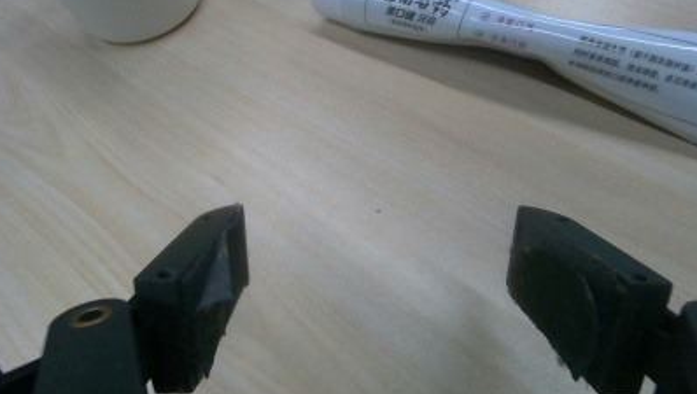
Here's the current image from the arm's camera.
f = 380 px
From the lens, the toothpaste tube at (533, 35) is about 146 mm away.
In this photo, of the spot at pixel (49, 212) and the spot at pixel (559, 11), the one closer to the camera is the spot at pixel (49, 212).
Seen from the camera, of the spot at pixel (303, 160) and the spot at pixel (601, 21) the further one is the spot at pixel (601, 21).
